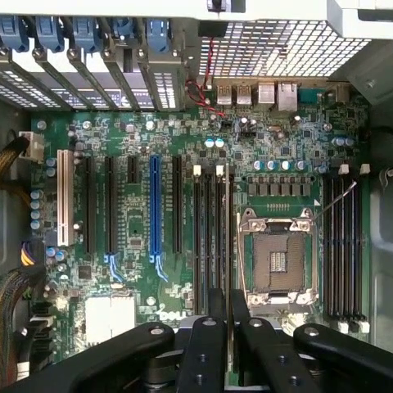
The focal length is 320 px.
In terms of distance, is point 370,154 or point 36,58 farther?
point 370,154

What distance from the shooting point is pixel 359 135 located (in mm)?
310

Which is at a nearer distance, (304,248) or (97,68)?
(97,68)

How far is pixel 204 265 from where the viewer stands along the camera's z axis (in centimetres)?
30.2

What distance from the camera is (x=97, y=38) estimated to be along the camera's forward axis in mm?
187

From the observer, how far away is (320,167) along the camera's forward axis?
30.1 centimetres

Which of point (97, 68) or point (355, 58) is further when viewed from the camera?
point (355, 58)

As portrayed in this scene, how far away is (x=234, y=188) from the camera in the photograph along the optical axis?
30.6 cm

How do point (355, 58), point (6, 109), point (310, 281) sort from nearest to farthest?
point (355, 58), point (6, 109), point (310, 281)

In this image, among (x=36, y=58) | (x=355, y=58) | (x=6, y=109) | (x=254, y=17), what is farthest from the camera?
(x=6, y=109)

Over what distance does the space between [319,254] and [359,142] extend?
0.381ft

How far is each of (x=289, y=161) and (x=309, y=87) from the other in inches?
2.73

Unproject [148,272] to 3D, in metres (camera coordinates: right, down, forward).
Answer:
(-0.045, 0.072, 0.303)

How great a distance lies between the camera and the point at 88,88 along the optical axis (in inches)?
9.50

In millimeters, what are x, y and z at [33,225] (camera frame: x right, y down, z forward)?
(-146, 26, 291)

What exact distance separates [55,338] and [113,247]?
10.4 centimetres

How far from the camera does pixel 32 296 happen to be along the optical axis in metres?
0.275

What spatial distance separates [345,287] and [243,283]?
0.325 ft

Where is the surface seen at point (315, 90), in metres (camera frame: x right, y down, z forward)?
(0.109, -0.098, 0.295)

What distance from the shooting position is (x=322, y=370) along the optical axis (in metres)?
0.094

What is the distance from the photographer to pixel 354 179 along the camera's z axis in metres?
0.305

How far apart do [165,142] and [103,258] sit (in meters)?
0.123

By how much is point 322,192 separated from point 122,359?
0.880 ft
